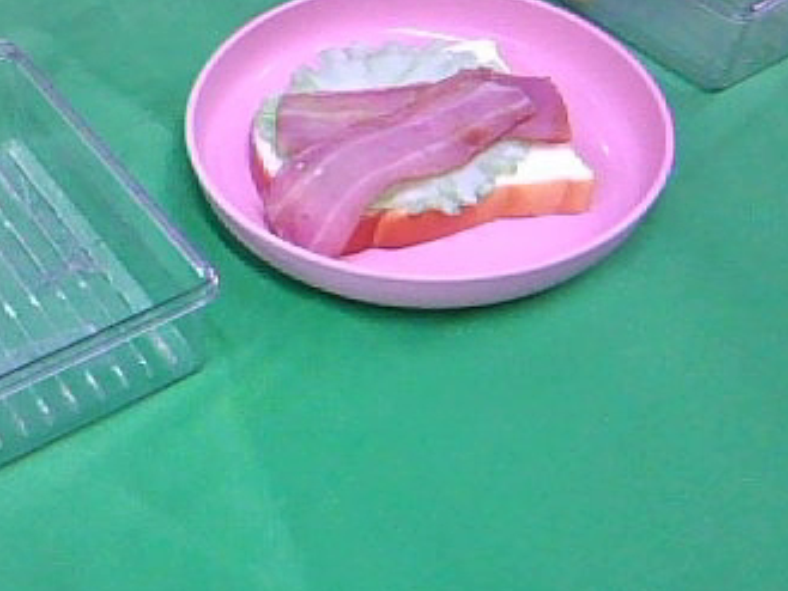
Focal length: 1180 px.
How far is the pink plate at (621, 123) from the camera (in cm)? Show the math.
True span ≈ 20.7 cm
Edges: (188, 143), (671, 143)
Span in the image = 671 - 188 = 483 px
Depth = focal length × true span / span in the image = 1180 × 20.7 / 483 = 50.6 cm
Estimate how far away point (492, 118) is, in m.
0.51
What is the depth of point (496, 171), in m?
0.50
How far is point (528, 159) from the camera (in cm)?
50.9
